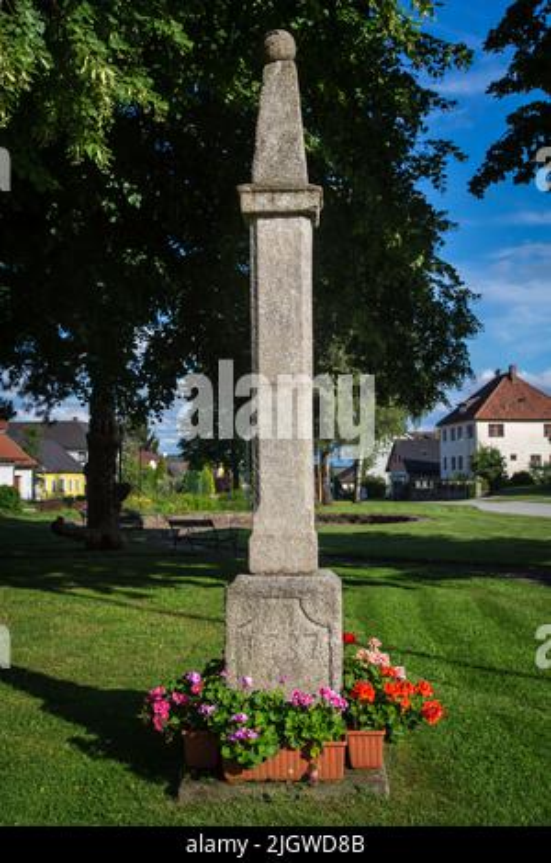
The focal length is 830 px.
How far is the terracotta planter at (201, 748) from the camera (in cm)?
550.4
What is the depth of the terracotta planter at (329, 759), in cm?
538.7
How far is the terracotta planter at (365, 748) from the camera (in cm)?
556.2
